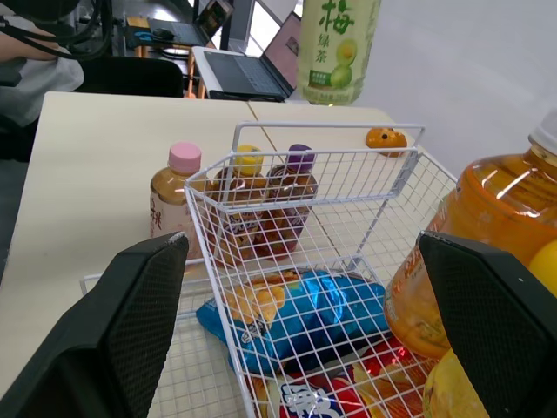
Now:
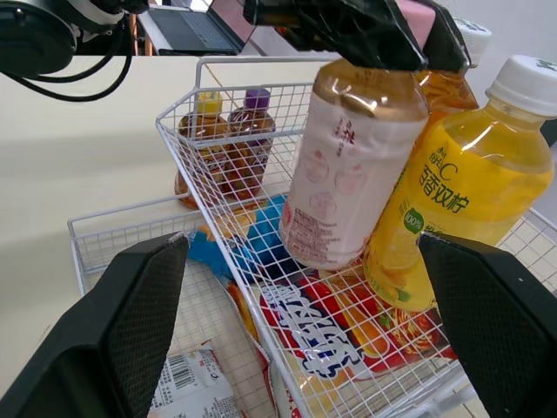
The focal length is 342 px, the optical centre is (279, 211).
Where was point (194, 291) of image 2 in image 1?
[208, 370]
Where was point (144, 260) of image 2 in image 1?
on the gripper
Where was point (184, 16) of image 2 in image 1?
[238, 60]
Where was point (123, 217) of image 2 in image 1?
hidden
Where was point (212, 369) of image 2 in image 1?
out of view
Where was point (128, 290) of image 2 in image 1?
on the gripper
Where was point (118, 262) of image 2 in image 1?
on the gripper
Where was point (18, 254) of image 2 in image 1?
[29, 306]
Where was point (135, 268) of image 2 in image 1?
on the gripper
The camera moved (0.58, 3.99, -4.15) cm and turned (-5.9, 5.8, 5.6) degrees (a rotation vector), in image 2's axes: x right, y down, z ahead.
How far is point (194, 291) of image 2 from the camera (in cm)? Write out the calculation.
Same point in image 1: (208, 370)
Lens distortion: small
Corrected for the turn = (208, 370) rotated by (5.9, -5.8, -5.6) degrees = (189, 340)
Shift in y = 340 - 291 = 49 px
Pixels from centre = 340 - 211 = 129 px
Depth = (focal length · move down - pixels from centre · move ahead) / shift = (342 · 3.99 - 129 · (-4.15)) / 49 = (1364.58 - (-535.35)) / 49 = 1899.93 / 49 = 38.8 cm
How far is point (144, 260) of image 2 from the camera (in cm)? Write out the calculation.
Same point in image 1: it moves with the camera, so can't triangulate
Depth by eye ≈ 7.3 cm
